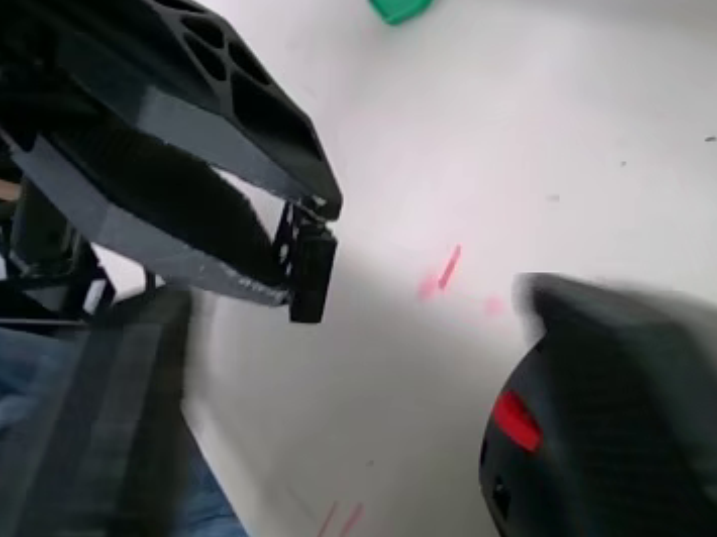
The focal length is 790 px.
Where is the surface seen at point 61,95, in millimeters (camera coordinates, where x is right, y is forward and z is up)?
(-55, 142, 32)

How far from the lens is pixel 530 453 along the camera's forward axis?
17.2cm

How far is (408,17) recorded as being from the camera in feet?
0.940

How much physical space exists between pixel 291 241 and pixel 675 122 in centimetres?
12.0

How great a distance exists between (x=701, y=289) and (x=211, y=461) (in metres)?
0.213

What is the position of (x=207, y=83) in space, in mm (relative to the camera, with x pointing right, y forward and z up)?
(-22, 111, 26)

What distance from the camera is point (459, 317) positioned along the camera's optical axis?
238 mm

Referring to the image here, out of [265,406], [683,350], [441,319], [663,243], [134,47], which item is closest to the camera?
[683,350]

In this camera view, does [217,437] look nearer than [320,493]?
No

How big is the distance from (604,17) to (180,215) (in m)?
0.145

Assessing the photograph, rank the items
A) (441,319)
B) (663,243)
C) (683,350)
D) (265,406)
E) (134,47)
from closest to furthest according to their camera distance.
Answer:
(683,350)
(134,47)
(663,243)
(441,319)
(265,406)

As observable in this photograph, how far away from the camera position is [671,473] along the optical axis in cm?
7.0

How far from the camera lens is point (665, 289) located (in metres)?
0.189

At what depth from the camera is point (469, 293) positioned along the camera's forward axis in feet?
0.774

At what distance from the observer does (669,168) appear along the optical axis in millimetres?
195

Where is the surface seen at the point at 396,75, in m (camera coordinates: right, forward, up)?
(0.013, 0.286, 0.069)

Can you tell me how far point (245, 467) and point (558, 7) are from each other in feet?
0.652

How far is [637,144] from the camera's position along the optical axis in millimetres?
203

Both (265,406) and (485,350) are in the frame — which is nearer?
(485,350)

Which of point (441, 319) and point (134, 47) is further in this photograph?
point (441, 319)

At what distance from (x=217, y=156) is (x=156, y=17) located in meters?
0.025

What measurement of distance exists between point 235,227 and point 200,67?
0.027 metres

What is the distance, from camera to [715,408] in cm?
7.4
